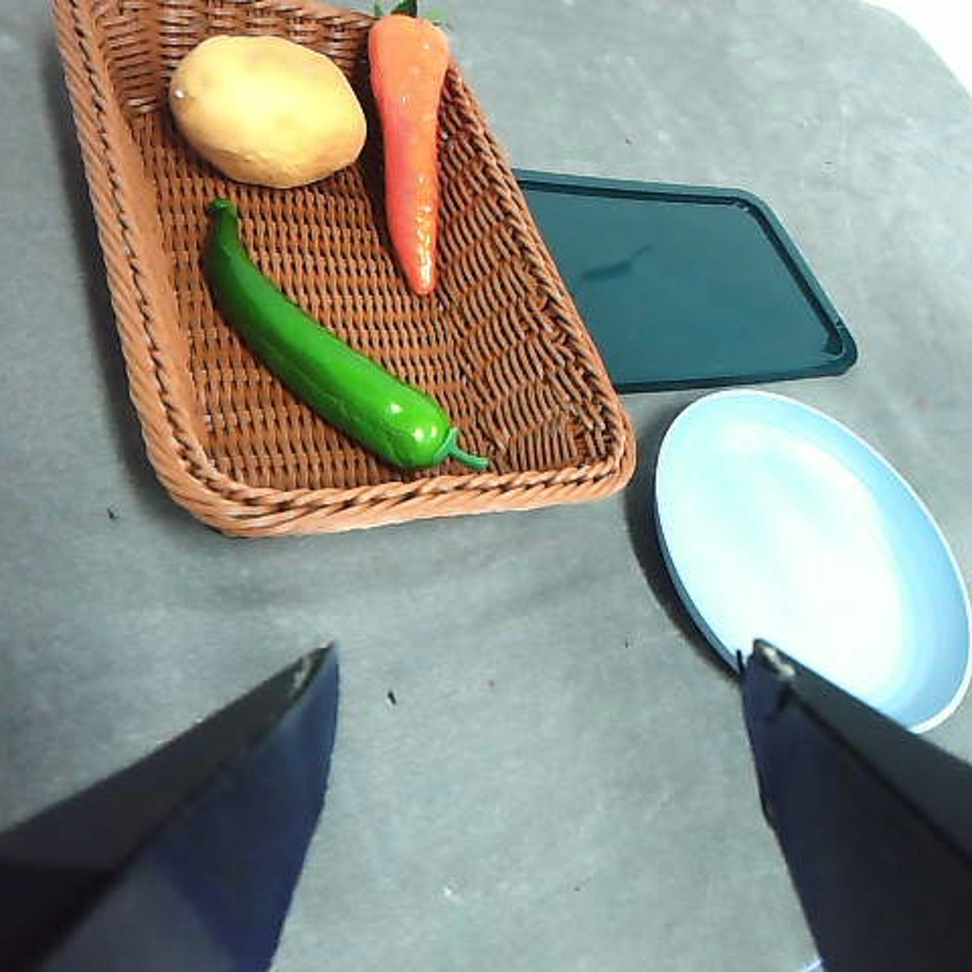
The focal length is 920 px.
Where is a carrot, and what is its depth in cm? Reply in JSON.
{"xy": [412, 132], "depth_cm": 44.4}
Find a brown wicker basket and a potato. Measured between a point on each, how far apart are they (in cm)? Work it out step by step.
Brown wicker basket: pixel (126, 345), depth ~ 30.6 cm
Potato: pixel (268, 106), depth ~ 39.9 cm
Difference across the image ~ 11.9 cm
Depth difference = 39.9 - 30.6 = 9.3 cm
Distance = sqrt(difference across the image**2 + depth difference**2) = sqrt(11.9**2 + 9.3**2) = 15.1 cm
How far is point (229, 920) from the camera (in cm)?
9.5
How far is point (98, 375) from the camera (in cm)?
35.9
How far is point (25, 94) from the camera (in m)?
0.41
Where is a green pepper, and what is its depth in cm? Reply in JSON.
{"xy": [316, 365], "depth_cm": 36.6}
